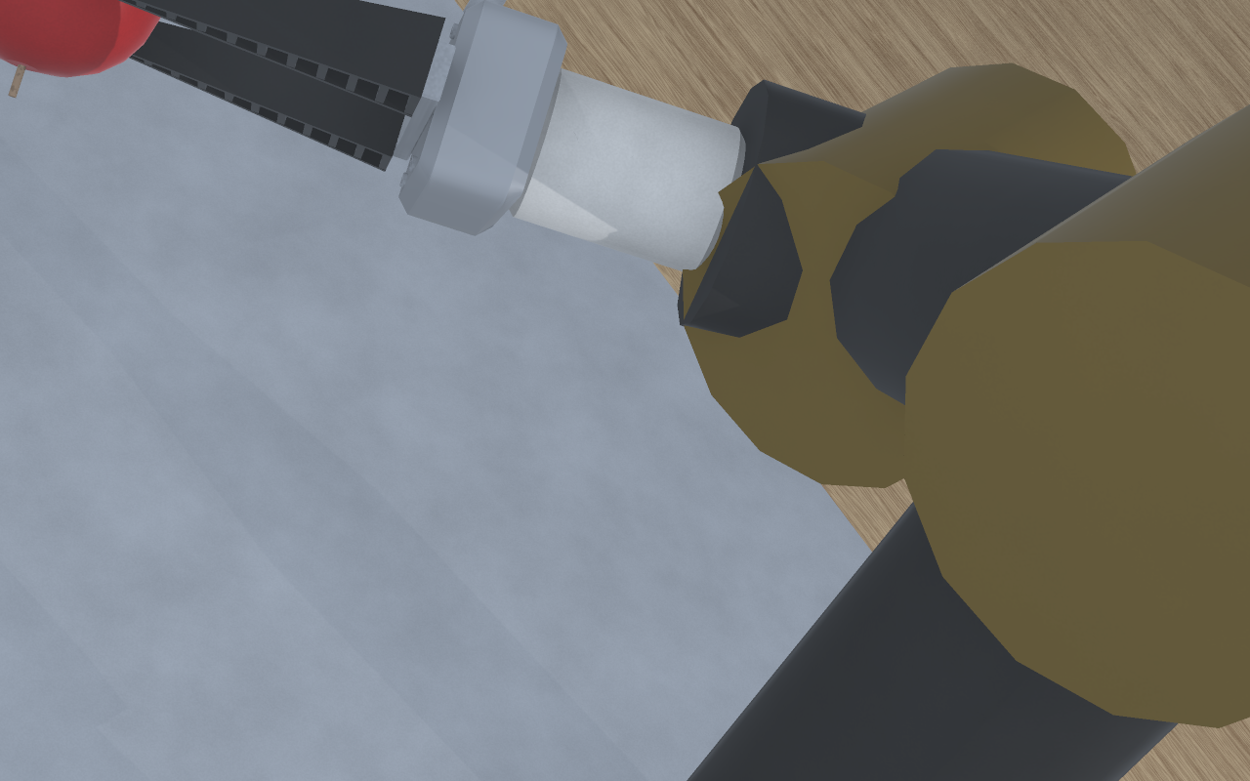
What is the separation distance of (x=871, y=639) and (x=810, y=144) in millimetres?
208

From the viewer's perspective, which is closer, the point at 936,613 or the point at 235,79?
the point at 936,613

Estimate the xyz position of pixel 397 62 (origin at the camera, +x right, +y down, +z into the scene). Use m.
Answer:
(-0.066, -0.095, 0.675)

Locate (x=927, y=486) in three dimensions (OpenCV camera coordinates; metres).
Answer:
(0.067, 0.021, 0.512)

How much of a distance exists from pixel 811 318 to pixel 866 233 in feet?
0.15

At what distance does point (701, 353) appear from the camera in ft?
2.50

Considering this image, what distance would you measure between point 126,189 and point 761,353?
42.0cm

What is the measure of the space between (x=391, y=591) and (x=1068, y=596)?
0.53 meters

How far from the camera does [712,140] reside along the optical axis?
29.06 inches

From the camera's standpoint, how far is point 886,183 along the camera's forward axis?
2.288ft

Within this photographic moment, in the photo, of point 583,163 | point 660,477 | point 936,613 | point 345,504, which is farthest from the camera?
point 660,477

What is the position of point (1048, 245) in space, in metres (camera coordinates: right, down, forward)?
(0.086, -0.029, 0.471)

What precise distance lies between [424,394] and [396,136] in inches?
12.03

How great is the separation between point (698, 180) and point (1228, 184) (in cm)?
26.8

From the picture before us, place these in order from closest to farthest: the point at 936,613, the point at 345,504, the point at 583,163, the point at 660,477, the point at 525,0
1. the point at 936,613
2. the point at 583,163
3. the point at 345,504
4. the point at 660,477
5. the point at 525,0

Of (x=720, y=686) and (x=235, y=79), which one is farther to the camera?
(x=720, y=686)

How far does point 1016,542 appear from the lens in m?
0.50

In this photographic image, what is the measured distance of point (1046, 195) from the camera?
0.60 m

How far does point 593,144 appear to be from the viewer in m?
0.73

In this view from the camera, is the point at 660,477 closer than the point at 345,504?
No

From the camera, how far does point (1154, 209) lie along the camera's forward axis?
1.568 feet

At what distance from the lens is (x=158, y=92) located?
1.10 meters

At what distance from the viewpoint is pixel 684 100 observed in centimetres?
267.4
